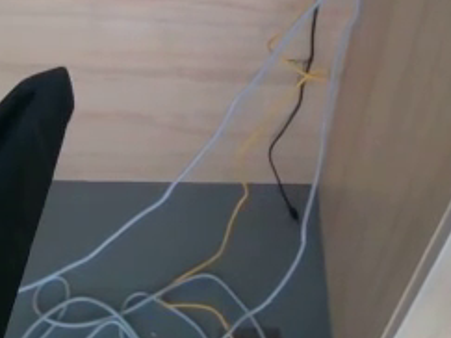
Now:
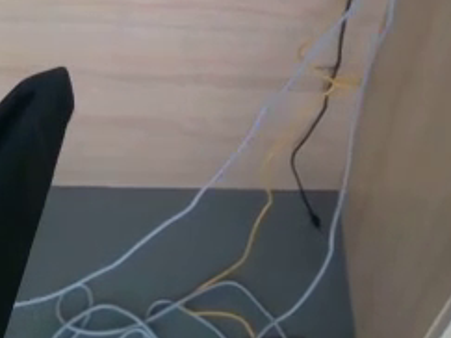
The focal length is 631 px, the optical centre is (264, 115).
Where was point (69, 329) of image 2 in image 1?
[45, 321]
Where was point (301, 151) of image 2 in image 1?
[278, 145]
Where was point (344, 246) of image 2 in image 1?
[321, 239]
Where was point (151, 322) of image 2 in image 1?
[127, 314]
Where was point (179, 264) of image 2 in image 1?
[156, 257]
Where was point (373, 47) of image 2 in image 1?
[346, 40]
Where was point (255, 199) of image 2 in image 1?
[230, 193]
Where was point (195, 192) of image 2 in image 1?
[167, 185]
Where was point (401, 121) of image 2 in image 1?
[370, 113]
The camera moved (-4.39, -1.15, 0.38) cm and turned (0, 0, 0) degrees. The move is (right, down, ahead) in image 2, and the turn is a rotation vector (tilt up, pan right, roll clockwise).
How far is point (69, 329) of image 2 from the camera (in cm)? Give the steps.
Same point in image 1: (45, 321)
Lens distortion: small
Without the rotation = (45, 321) rotated by (0, 0, 0) degrees = (45, 321)
Parallax in x = 45 - 69 = -24 px
Pixels from centre = 45 - 264 = -219 px
Depth = (focal length * move right - pixels from centre * move ahead) / parallax = (631 * (-4.39) - (-219) * 0.38) / (-24) = (-2770.09 - (-83.22)) / (-24) = -2686.87 / (-24) = 112.0 cm
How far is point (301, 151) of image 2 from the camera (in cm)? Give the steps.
Same point in image 1: (278, 145)
Lens distortion: small
Without the rotation = (278, 145) rotated by (0, 0, 0) degrees = (278, 145)
Parallax in x = 278 - 301 = -23 px
Pixels from centre = 278 - 264 = 14 px
Depth = (focal length * move right - pixels from centre * move ahead) / parallax = (631 * (-4.39) - 14 * 0.38) / (-23) = (-2770.09 - 5.32) / (-23) = -2775.41 / (-23) = 120.7 cm
